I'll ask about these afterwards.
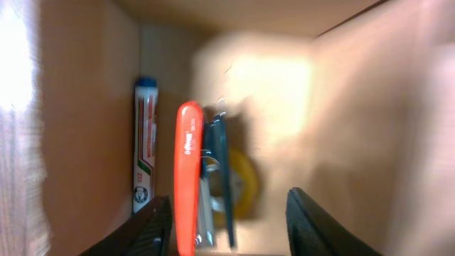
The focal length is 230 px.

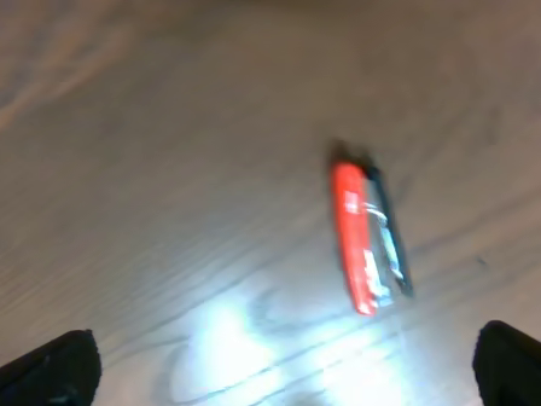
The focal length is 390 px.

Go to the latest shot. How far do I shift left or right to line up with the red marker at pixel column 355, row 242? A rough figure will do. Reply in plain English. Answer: Centering the tool tip on the red marker at pixel column 355, row 242 calls for a sideways translation of 0.05 m to the right.
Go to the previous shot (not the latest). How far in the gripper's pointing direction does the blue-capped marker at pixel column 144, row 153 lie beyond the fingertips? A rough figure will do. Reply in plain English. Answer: Measured along the approach axis, the fingertips are short of the blue-capped marker at pixel column 144, row 153 by 0.07 m.
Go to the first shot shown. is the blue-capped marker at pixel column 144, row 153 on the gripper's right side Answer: no
